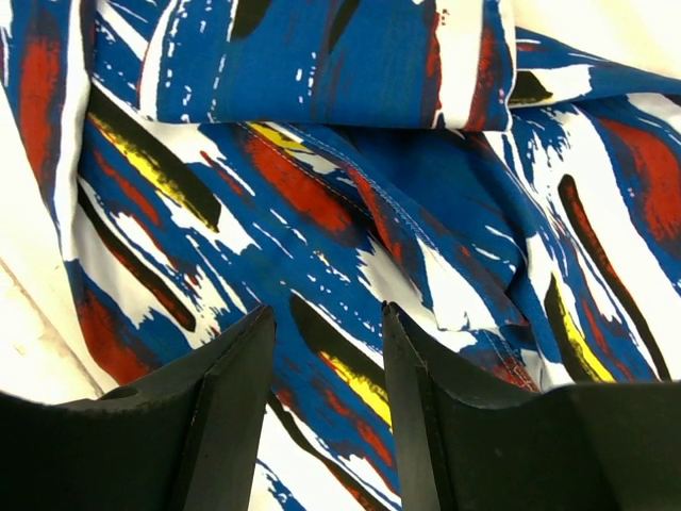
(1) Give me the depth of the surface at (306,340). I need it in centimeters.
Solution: 26.7 cm
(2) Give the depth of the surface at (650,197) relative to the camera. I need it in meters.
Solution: 0.254 m
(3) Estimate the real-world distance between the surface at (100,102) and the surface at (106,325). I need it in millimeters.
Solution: 143 mm
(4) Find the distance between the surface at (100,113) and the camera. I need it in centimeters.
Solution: 26.5 cm
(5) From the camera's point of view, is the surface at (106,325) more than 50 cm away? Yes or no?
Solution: No
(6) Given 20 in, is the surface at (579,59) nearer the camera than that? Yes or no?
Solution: Yes
